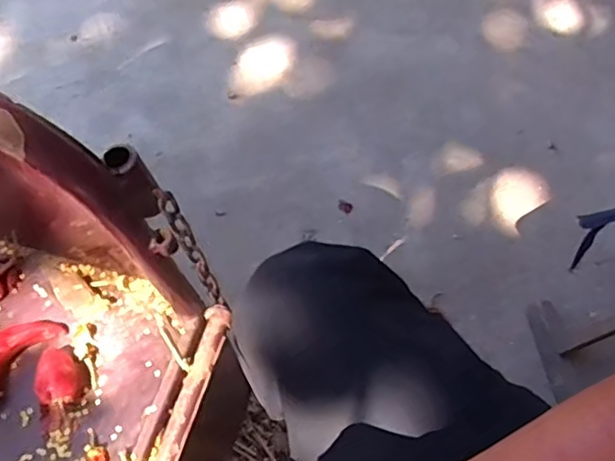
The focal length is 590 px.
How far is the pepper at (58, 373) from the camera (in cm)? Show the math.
Edges: (62, 346), (62, 407)
True size: about 4.2 cm
Size in pixels = 407 - 346 = 61 px
Depth = focal length * true size / size in pixels = 590 * 4.2 / 61 = 40.6 cm
